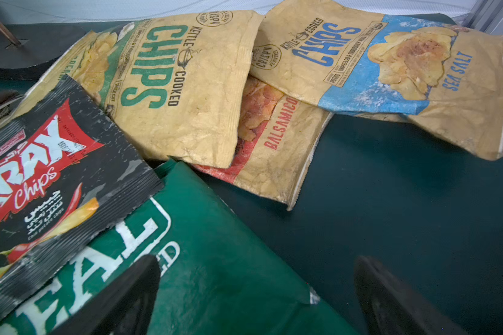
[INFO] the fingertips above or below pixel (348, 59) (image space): below
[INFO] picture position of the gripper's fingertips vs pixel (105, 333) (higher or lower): higher
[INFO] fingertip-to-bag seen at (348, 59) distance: 25.0 cm
